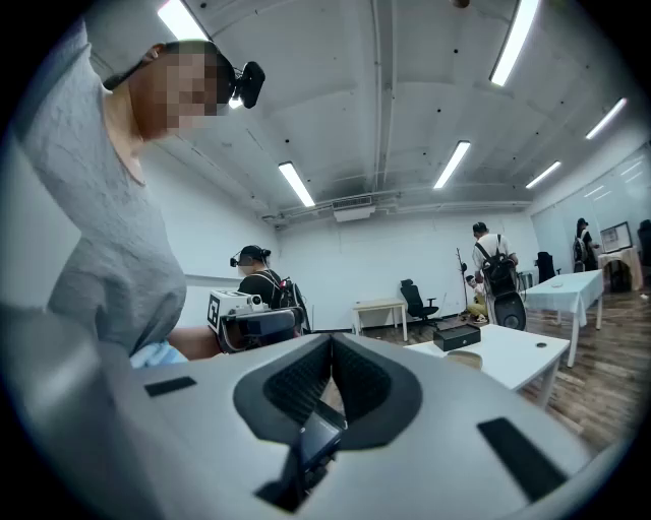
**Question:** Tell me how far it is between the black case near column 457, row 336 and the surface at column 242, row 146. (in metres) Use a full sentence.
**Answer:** Going straight from the black case near column 457, row 336 to the surface at column 242, row 146 covers 3.32 m.

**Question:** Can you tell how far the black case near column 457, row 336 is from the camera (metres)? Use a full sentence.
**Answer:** From where the picture was taken, the black case near column 457, row 336 is about 0.61 m away.

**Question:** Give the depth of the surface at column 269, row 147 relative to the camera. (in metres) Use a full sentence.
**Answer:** Measured from the camera, the surface at column 269, row 147 is 2.12 m away.

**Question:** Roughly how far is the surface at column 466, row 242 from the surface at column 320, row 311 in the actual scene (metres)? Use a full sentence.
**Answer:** Taking depth into account, the surface at column 466, row 242 and the surface at column 320, row 311 are 4.45 m apart.

